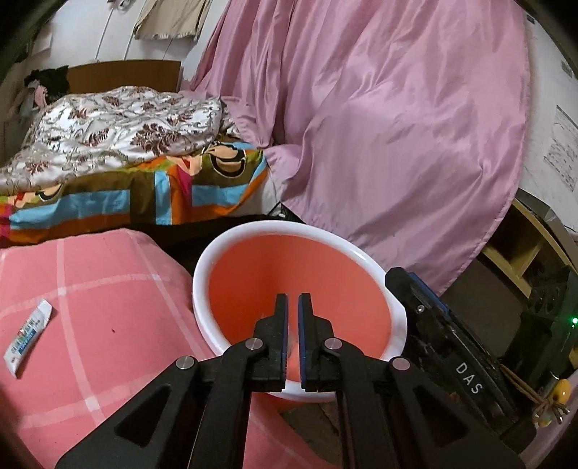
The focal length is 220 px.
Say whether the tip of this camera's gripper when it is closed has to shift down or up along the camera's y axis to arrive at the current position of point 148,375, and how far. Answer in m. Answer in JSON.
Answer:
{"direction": "down", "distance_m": 0.057}

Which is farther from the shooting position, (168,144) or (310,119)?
(310,119)

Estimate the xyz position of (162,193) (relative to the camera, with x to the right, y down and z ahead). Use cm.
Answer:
(-32.8, -12.9, 49.3)

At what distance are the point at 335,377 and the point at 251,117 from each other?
114.3 centimetres

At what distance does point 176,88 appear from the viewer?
1.72 meters

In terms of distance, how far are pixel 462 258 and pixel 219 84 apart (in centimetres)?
156.1

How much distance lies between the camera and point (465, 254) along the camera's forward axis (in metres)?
0.37

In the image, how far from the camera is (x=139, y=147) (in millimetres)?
538

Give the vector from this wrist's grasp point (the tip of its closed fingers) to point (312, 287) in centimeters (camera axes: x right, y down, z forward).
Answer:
(4.1, 4.5, 26.4)

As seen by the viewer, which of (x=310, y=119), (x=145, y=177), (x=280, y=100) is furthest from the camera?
(x=280, y=100)

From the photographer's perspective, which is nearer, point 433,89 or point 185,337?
point 185,337

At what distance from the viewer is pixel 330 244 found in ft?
1.23

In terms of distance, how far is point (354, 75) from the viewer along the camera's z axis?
1.659 ft

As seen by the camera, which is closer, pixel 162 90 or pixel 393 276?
pixel 393 276

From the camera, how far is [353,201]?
534 millimetres

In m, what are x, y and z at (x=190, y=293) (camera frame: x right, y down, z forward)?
(-0.112, 0.057, 0.229)

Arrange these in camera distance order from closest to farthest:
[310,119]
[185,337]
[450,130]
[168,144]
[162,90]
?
[185,337], [450,130], [168,144], [310,119], [162,90]

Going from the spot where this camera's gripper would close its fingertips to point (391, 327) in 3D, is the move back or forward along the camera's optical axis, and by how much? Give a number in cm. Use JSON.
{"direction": "forward", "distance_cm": 12.8}

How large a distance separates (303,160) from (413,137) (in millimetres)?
306

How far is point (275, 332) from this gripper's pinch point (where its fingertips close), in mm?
42

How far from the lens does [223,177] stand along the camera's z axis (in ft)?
2.02

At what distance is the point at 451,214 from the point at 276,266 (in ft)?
1.24

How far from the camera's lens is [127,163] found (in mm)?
504

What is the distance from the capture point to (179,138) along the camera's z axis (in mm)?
671

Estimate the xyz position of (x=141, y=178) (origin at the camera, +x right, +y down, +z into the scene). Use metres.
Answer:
(-0.380, -0.168, 0.459)

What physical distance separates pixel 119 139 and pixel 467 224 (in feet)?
3.30

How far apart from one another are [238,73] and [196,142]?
84.4 cm
